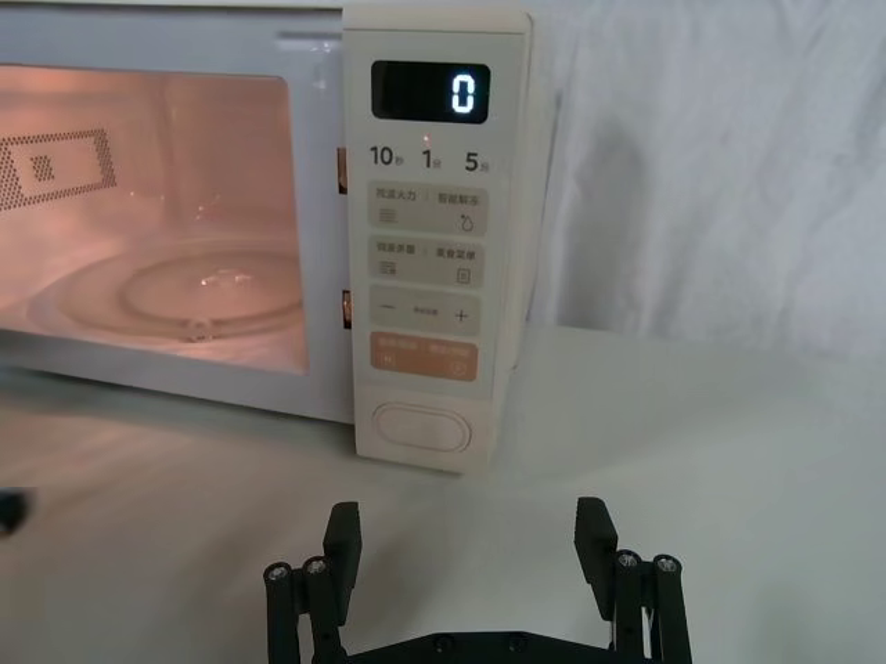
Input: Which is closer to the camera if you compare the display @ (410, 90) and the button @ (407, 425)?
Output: display
